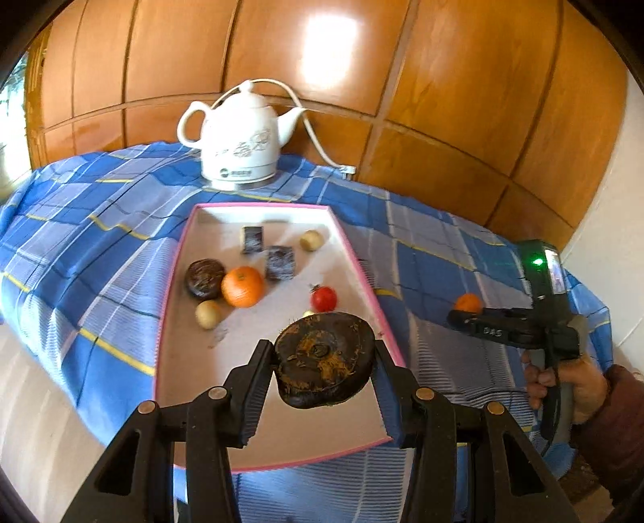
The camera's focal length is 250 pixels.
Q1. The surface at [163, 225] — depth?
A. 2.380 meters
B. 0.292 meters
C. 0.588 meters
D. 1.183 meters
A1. B.

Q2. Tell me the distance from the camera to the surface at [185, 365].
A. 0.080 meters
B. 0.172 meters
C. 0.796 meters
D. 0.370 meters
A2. B.

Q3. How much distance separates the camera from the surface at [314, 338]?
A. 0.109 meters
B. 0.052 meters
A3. A.

